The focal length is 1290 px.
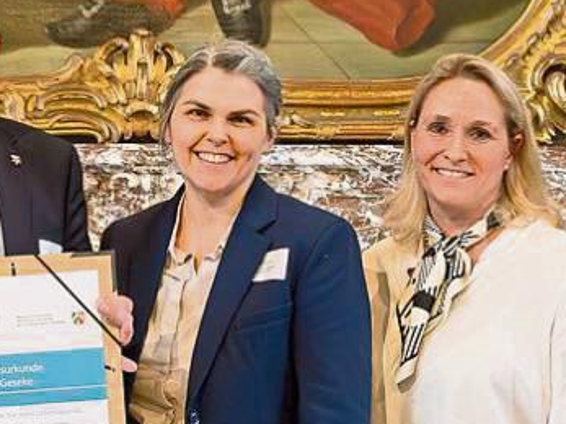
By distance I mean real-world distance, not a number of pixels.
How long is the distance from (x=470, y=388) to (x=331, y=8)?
2120 mm

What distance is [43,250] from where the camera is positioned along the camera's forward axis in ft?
8.22

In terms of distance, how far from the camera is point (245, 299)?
2.36 meters

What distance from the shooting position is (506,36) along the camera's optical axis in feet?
14.2

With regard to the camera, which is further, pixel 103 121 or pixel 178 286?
pixel 103 121

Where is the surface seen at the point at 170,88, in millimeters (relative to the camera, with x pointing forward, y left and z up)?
(2548, 223, 242)

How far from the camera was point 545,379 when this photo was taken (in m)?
2.49

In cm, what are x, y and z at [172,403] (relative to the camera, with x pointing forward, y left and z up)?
(239, 21, -36)

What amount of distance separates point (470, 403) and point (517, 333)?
0.53ft

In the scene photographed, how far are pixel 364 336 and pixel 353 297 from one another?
75 mm

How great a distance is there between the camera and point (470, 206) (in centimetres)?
264

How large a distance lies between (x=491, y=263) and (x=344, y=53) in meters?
1.86

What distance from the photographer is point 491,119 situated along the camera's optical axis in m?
2.62

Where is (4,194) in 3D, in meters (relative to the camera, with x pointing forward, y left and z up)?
(2.55, 0.56, 0.03)

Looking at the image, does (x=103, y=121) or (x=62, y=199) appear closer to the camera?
(x=62, y=199)

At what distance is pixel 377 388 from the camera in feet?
8.57

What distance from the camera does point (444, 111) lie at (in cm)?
264

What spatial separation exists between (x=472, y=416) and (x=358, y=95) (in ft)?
6.44

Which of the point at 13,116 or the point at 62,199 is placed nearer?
the point at 62,199

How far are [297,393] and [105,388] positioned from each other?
14.3 inches

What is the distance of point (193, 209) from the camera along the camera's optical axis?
2.52 m
